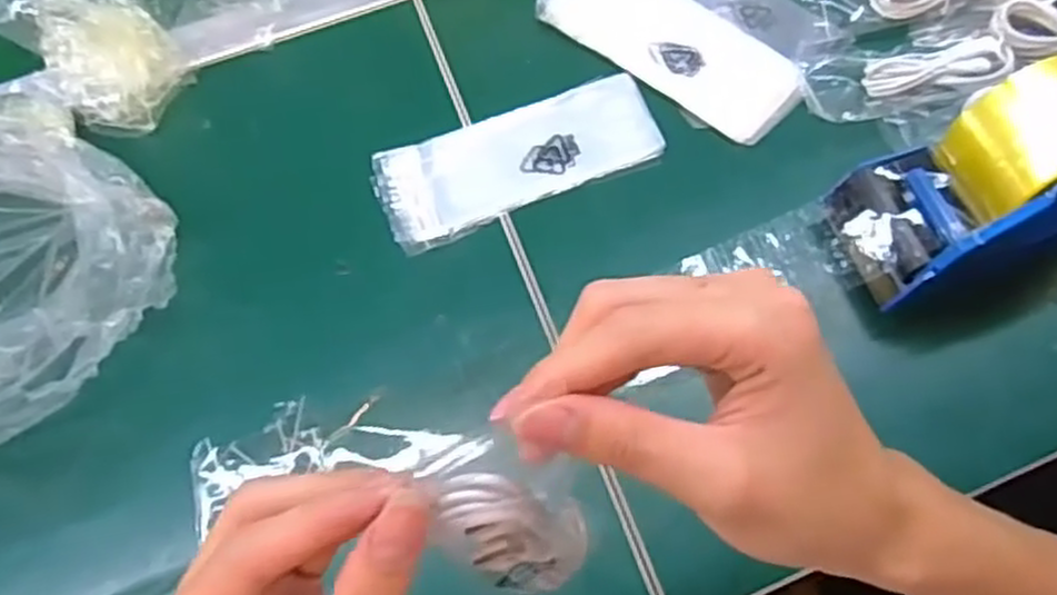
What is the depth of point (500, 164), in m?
0.525
